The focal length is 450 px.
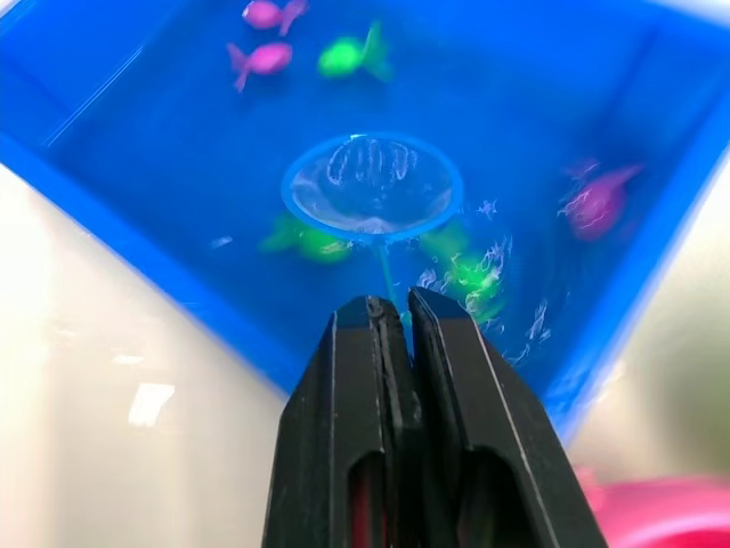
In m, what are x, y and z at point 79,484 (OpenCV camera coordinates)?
(-0.128, 0.096, 0.196)

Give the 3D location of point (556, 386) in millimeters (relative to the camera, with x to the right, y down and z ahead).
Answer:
(51, 31, 119)

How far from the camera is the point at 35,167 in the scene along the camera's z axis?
0.18 meters

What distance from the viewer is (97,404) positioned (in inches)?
8.16

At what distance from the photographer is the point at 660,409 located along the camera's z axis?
176 mm

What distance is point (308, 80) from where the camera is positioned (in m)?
0.23

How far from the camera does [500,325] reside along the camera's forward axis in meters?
0.17

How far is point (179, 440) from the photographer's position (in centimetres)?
19.6

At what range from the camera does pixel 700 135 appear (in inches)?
5.89

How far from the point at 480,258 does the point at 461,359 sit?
0.407 feet

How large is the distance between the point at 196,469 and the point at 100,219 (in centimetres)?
11.1

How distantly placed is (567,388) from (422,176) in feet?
0.33

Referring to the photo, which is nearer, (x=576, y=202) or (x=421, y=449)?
(x=421, y=449)

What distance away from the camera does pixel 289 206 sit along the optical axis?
181 millimetres

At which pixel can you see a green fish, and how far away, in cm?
[306,241], 19.6 cm

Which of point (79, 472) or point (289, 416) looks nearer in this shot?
point (289, 416)

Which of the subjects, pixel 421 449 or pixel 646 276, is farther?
pixel 646 276

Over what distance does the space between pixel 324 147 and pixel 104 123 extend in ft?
0.42

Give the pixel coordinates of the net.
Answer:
[372, 184]
